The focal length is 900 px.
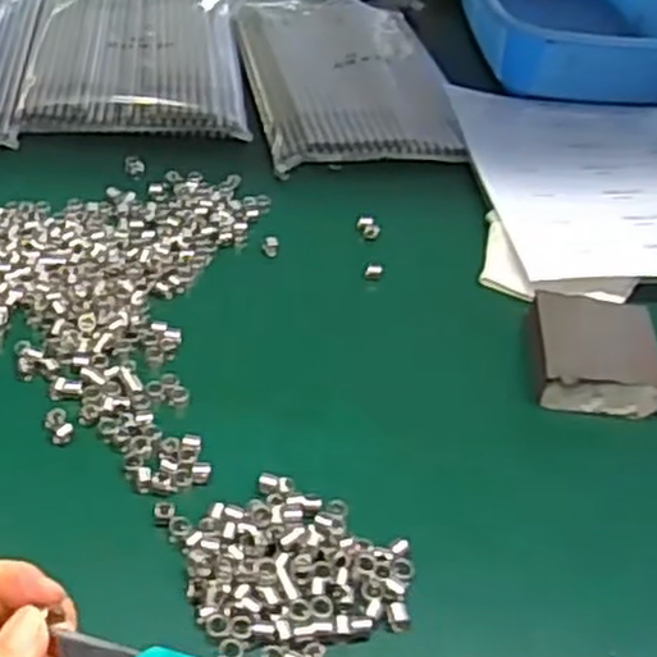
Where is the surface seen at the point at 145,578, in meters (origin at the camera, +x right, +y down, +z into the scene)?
(-0.085, 0.115, 0.420)

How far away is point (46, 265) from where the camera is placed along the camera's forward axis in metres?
0.565

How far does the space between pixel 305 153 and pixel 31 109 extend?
22.5cm

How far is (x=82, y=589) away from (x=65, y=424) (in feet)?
0.302

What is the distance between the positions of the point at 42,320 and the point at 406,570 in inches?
9.98

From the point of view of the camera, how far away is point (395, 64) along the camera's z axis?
0.827 meters

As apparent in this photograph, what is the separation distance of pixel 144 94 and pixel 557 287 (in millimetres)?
377

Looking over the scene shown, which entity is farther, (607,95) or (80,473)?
(607,95)

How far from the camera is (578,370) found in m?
0.526

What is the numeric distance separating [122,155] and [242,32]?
0.232m

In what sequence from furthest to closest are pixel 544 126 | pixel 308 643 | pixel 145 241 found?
pixel 544 126 → pixel 145 241 → pixel 308 643

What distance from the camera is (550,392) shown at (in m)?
0.532

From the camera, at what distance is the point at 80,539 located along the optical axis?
43.1 cm

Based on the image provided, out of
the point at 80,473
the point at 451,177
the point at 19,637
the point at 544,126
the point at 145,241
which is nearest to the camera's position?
the point at 19,637

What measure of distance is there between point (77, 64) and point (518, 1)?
0.584m

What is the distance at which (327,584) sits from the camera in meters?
0.421

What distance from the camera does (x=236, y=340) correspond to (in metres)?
0.549

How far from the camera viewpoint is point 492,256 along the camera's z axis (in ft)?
2.087

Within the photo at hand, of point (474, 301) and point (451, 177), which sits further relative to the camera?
point (451, 177)

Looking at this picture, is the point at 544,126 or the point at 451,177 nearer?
the point at 451,177

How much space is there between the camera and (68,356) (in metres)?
0.509

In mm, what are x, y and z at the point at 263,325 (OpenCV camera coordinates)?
(-41, -2, 569)

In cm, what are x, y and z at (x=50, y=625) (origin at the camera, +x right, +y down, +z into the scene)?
(-9.1, 9.7, 29.6)
